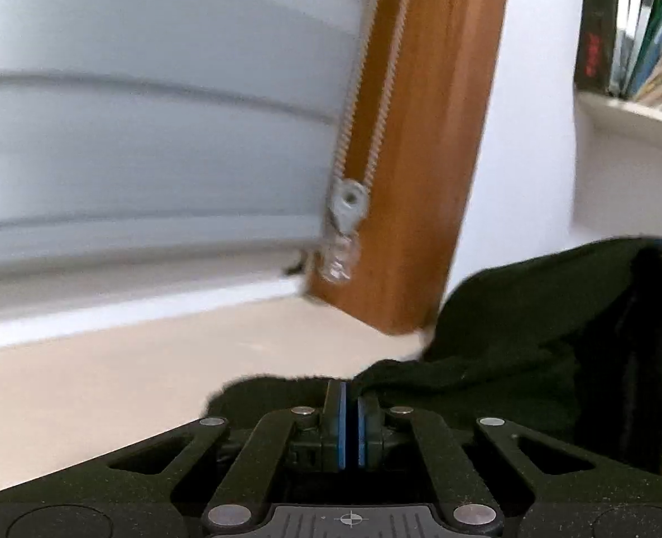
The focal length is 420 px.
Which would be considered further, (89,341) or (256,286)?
(256,286)

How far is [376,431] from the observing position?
93 millimetres

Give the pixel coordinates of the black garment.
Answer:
(538, 332)

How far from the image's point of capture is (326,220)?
362 mm

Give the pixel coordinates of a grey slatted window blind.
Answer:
(118, 104)

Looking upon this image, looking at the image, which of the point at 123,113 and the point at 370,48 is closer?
the point at 123,113

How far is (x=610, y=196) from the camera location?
0.753m

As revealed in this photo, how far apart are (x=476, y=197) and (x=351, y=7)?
0.802 ft

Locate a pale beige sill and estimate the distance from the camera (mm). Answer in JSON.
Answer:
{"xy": [91, 382], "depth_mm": 218}

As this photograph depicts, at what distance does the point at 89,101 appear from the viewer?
0.205m

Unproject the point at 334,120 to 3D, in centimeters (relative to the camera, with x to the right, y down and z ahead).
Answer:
(0.1, -12.5, 34.2)

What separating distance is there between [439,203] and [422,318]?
108mm

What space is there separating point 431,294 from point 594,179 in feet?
2.171

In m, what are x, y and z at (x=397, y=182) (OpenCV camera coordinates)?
(0.053, -0.070, 0.335)

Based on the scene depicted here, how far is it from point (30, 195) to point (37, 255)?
3.5cm

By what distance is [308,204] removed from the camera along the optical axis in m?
0.351

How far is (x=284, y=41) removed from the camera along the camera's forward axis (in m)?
0.282

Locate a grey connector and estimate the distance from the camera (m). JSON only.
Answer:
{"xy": [348, 199], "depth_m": 0.351}

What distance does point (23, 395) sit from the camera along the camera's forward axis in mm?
187

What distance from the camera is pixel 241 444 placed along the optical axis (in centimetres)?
8.3
